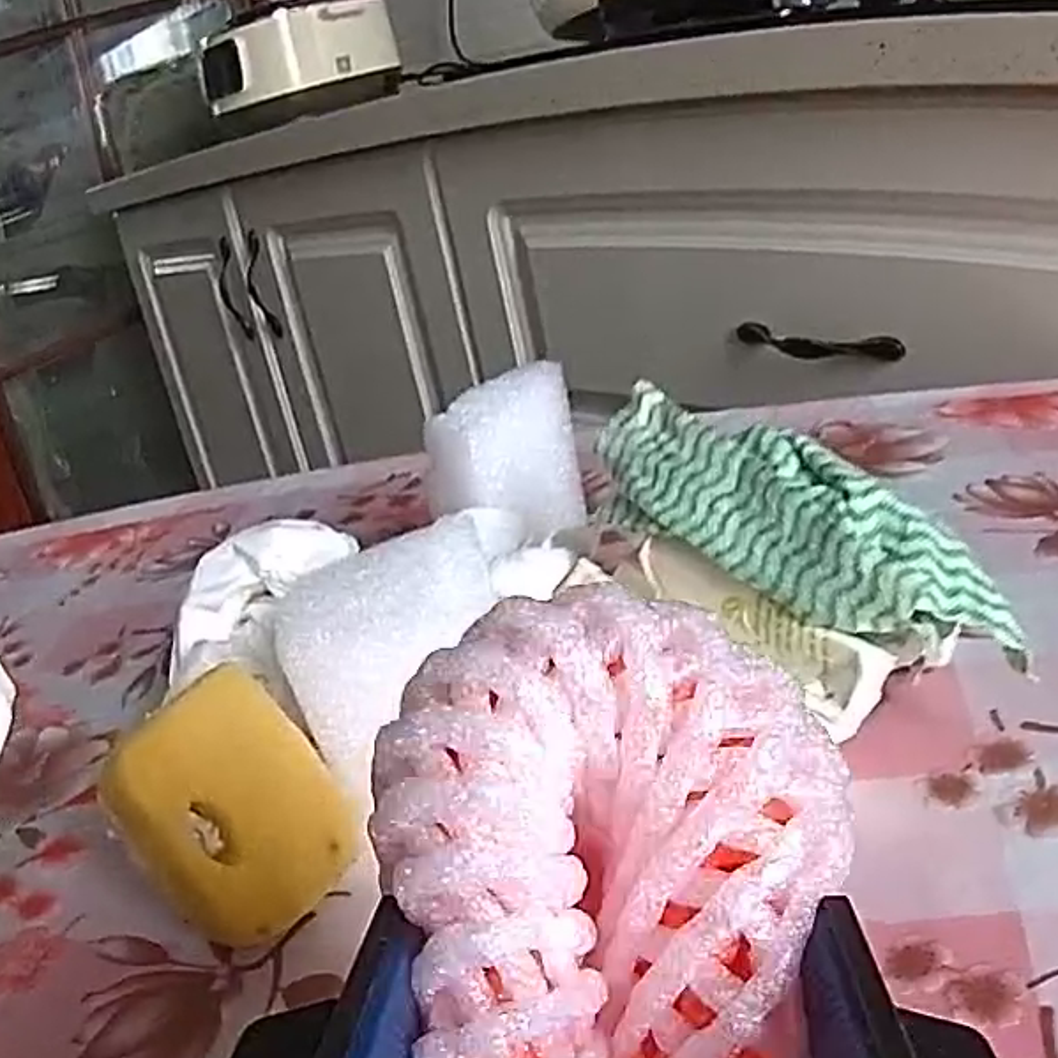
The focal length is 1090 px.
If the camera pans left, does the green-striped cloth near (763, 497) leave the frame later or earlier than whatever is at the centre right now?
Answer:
earlier
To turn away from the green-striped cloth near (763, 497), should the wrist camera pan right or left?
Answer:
left
